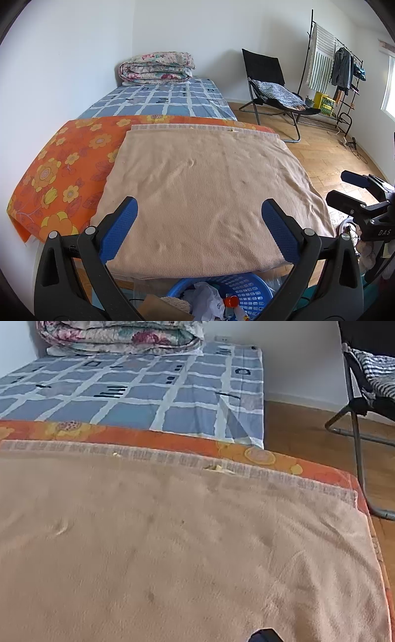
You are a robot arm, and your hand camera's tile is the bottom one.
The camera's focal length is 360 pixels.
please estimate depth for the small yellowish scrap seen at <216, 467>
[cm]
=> Roughly 59.1 cm.
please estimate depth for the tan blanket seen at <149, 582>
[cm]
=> Roughly 38.3 cm.
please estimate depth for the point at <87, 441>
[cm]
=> Roughly 68.3 cm.
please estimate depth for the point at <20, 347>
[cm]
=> Roughly 135.4 cm.
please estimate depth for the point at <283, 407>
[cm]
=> Roughly 186.8 cm.
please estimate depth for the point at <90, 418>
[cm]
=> Roughly 84.3 cm.
